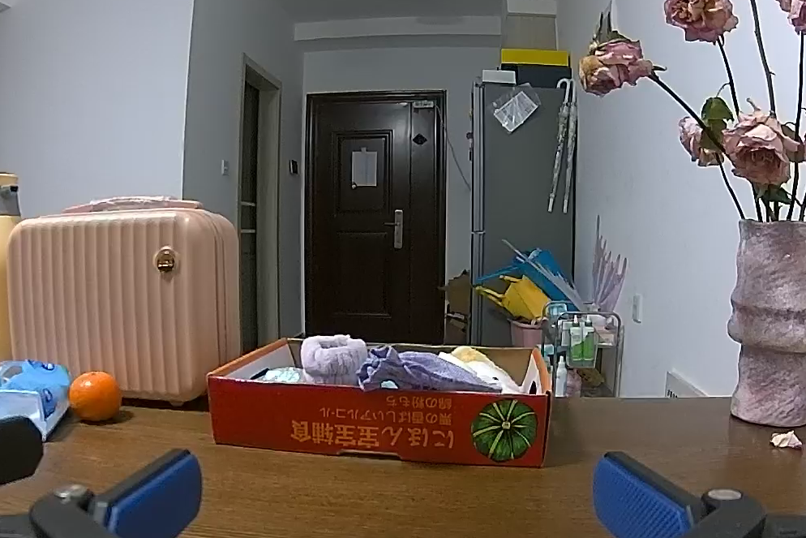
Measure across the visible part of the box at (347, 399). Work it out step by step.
True size: about 32.1 cm
Edges: (209, 394), (549, 408)
Size in the image = sqrt((549 - 209)^2 + (408 - 394)^2) = 340 px
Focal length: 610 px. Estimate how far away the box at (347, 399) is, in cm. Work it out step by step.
Depth = focal length * true size / size in the image = 610 * 32.1 / 340 = 57.6 cm
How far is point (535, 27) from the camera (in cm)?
357.8
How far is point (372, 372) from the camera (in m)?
0.51
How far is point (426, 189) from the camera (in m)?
4.89
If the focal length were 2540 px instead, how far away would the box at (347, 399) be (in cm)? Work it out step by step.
Depth = focal length * true size / size in the image = 2540 * 32.1 / 340 = 239.8 cm
